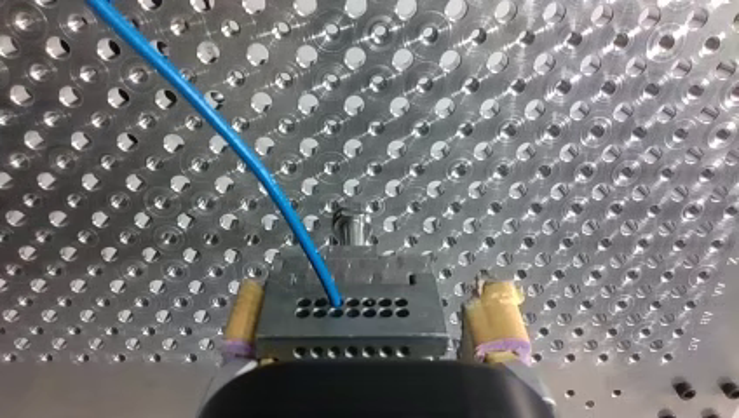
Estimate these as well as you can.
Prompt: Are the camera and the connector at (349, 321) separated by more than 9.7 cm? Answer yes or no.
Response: Yes

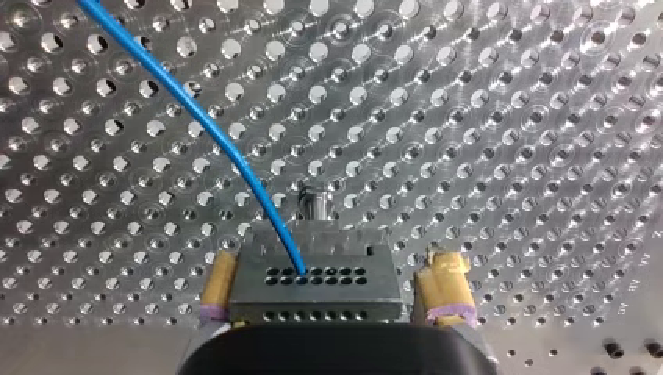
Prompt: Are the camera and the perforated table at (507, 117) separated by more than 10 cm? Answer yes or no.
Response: Yes

